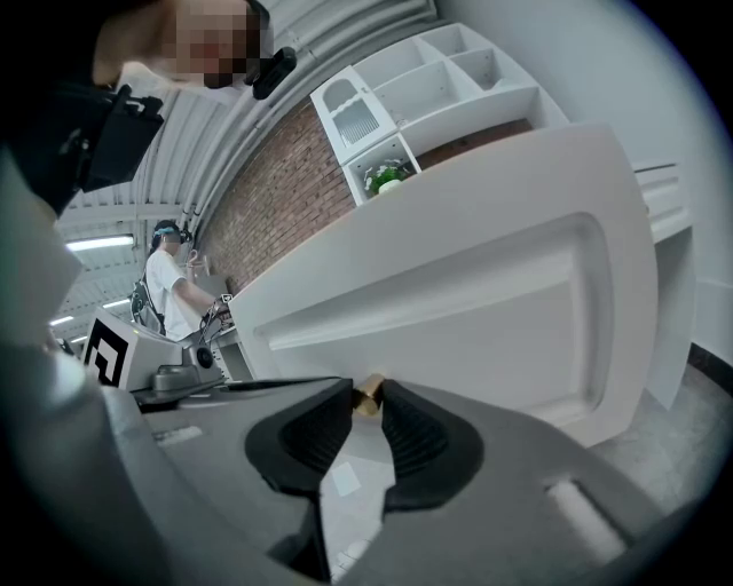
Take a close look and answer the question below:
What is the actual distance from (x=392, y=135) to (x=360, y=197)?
30.2 cm

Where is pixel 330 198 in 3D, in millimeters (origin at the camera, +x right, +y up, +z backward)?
(-253, 659, -1091)

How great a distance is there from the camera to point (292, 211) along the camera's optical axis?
49.12 inches

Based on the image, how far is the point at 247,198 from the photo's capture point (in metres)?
1.480

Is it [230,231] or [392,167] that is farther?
[230,231]

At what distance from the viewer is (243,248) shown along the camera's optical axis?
1.636m

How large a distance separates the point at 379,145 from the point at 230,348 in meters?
1.778

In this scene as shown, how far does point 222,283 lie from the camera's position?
71.53 inches

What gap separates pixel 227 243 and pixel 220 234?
0.284 metres

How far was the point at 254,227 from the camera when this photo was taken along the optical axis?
1487 mm

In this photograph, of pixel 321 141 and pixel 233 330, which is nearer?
pixel 233 330

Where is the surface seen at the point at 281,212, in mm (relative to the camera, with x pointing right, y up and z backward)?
(-730, 695, -1302)

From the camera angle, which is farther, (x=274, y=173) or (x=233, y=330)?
(x=274, y=173)

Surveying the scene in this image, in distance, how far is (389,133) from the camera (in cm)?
55.8

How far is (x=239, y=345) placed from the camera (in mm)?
880

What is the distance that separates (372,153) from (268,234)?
120.8 cm

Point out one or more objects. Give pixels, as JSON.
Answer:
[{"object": "person", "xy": [173, 280]}, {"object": "panel", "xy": [458, 310]}, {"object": "small brass knob", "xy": [369, 393]}]

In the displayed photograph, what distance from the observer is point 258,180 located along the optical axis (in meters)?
1.374
